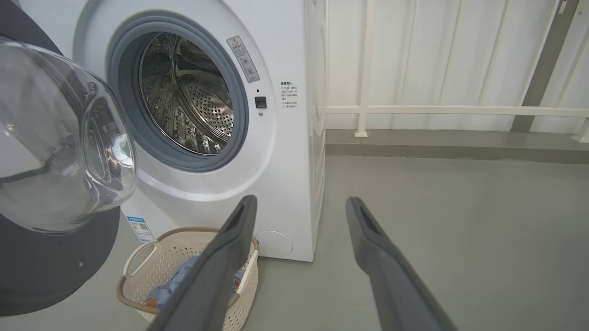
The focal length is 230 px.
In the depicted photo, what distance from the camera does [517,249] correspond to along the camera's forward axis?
0.596 meters

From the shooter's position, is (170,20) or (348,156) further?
(348,156)

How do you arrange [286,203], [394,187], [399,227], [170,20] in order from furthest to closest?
1. [394,187]
2. [399,227]
3. [286,203]
4. [170,20]

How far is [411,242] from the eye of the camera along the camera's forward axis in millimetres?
655

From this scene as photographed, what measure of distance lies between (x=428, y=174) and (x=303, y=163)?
2.536 feet

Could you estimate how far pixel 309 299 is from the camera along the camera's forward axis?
532 millimetres

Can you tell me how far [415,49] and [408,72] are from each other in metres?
0.102

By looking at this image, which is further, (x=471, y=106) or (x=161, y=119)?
(x=471, y=106)

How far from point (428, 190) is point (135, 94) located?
99.0cm

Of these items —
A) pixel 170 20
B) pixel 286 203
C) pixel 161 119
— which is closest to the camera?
pixel 170 20

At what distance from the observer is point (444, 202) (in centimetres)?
79.6

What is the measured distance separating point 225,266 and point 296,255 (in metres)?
0.560

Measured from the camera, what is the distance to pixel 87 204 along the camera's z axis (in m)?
0.300

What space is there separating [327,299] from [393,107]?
935 millimetres

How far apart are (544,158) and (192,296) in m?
1.473

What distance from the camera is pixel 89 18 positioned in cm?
40.0

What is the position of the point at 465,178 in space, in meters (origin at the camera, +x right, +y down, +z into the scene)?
(0.715, 0.056, 0.919)

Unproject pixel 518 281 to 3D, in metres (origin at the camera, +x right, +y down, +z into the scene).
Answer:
(0.547, 0.283, 0.517)

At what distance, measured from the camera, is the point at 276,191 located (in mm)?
500

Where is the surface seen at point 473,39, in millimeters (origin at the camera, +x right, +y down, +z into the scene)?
(786, -544, 946)

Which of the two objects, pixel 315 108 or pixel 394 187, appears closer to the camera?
pixel 315 108

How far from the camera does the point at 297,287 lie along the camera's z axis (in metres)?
0.559

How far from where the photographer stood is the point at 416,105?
110.2cm
